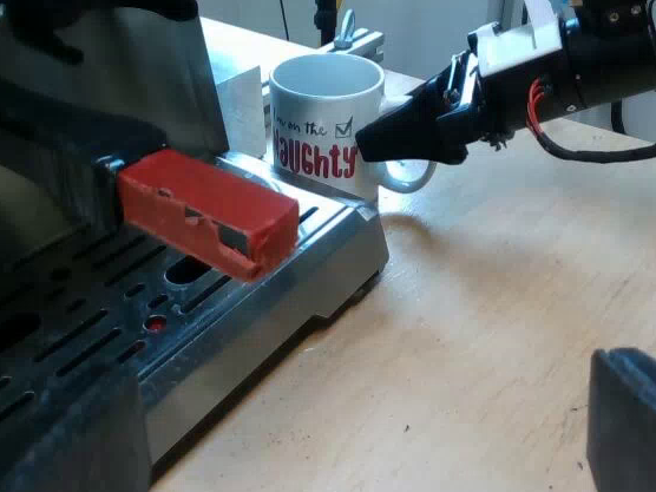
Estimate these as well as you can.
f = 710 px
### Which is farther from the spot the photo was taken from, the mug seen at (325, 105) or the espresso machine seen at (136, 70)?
Looking at the mug seen at (325, 105) and the espresso machine seen at (136, 70), the one further back is the mug.

